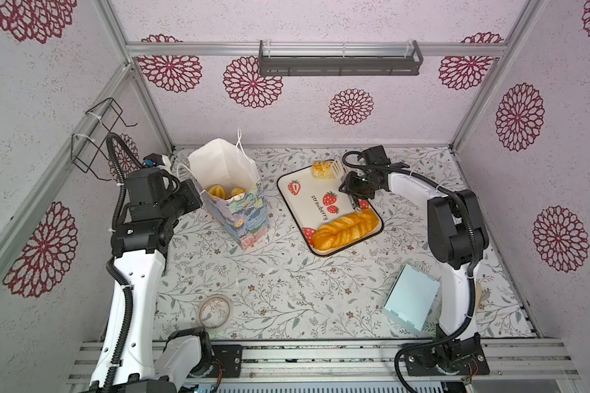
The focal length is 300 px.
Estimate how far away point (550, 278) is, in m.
0.832
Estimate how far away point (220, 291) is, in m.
0.877
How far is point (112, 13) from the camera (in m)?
0.858
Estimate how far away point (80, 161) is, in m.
0.722
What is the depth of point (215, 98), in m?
1.108
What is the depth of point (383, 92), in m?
1.098
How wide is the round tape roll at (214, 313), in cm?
8.8
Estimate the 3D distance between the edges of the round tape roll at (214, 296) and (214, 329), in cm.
8.4
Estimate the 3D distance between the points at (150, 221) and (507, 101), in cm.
109.1
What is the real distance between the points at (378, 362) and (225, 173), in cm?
69.9
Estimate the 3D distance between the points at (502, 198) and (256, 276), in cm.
84.8
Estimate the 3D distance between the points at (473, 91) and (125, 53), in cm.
118.1
